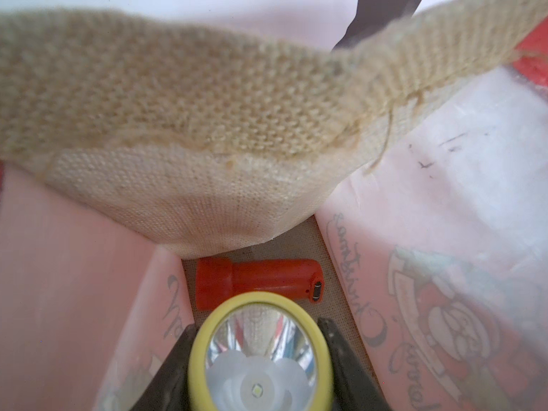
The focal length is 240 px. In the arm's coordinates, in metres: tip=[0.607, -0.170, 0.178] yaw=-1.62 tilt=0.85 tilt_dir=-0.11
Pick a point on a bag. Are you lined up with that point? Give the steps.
Bag: at (169, 92)
Where the gripper would land if it went straight down: (254, 338)
Gap right in the image ≈ -0.021 m
Gap up in the image ≈ 0.047 m
Image right, in the arm's axes = (cos(yaw), sin(yaw)) = (cos(-1.62), sin(-1.62)) = (-0.049, -0.999)
Image up, in the arm's axes = (-sin(yaw), cos(yaw)) = (0.999, -0.049)
Move = gap right × image right + gap up × image up = -0.021 × (-0.049, -0.999) + 0.047 × (0.999, -0.049) = (0.048, 0.019) m
Target = tip + move = (0.607, -0.170) + (0.048, 0.019) = (0.655, -0.151) m
Distance to move = √(0.048² + 0.019²) = 0.052 m
Lined up (within 0.02 m)? 0.052 ≥ 0.02, so no
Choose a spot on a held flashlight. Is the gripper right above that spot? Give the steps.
Held flashlight: at (259, 372)
Where the gripper would land if it went straight down: (254, 338)
Gap right in the image ≈ 0.000 m
Gap up in the image ≈ -0.006 m
Image right, in the arm's axes = (cos(yaw), sin(yaw)) = (cos(-1.62), sin(-1.62)) = (-0.049, -0.999)
Image up, in the arm's axes = (-sin(yaw), cos(yaw)) = (0.999, -0.049)
Move = gap right × image right + gap up × image up = 0.000 × (-0.049, -0.999) + (-0.006) × (0.999, -0.049) = (-0.006, 0.000) m
Target = tip + move = (0.607, -0.170) + (-0.006, 0.000) = (0.601, -0.170) m
Distance to move = √((-0.006)² + 0.000²) = 0.006 m
Lined up (within 0.02 m)? 0.006 < 0.02, so yes
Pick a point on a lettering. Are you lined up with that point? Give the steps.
Lettering: at (348, 254)
Where the gripper would land if it went straight down: (254, 338)
Gap right in the image ≈ 0.100 m
Gap up in the image ≈ 0.056 m
Image right, in the arm's axes = (cos(yaw), sin(yaw)) = (cos(-1.62), sin(-1.62)) = (-0.049, -0.999)
Image up, in the arm's axes = (-sin(yaw), cos(yaw)) = (0.999, -0.049)
Move = gap right × image right + gap up × image up = 0.100 × (-0.049, -0.999) + 0.056 × (0.999, -0.049) = (0.051, -0.103) m
Target = tip + move = (0.607, -0.170) + (0.051, -0.103) = (0.658, -0.273) m
Distance to move = √(0.051² + (-0.103)²) = 0.115 m
Lined up (within 0.02 m)? 0.115 ≥ 0.02, so no
